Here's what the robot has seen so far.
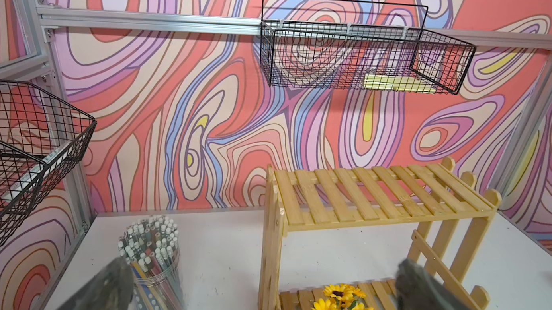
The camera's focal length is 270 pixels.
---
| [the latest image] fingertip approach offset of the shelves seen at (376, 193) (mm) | 214 |
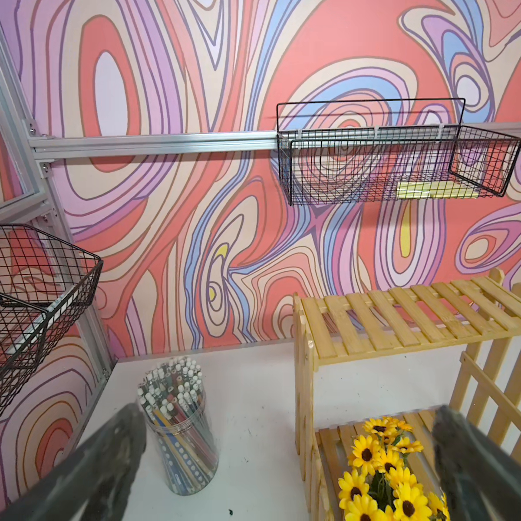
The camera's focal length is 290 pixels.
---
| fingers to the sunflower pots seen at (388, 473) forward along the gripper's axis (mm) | 114 |
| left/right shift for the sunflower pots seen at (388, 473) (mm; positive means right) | 111 |
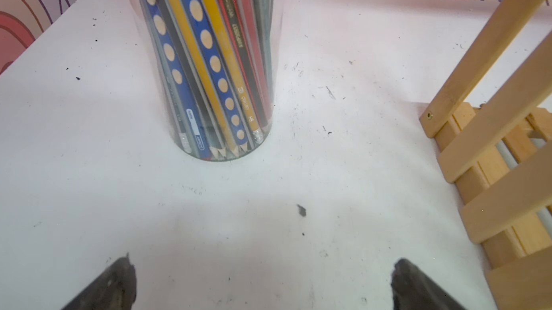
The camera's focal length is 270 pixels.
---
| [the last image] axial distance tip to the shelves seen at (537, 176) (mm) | 45 |
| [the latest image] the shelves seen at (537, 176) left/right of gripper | right |
